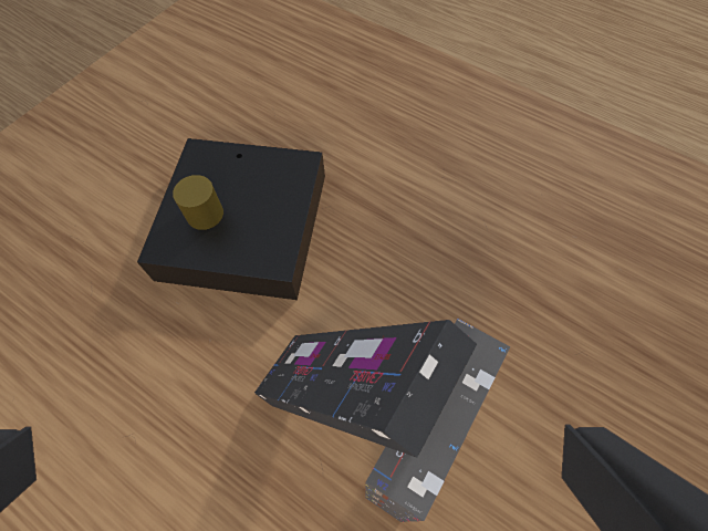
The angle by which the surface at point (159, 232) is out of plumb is 90°.
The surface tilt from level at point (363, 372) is 59°.
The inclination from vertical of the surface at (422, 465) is 90°.
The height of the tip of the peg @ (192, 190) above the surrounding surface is 4 centimeters.
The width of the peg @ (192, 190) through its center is 3 centimeters.
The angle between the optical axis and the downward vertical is 28°.
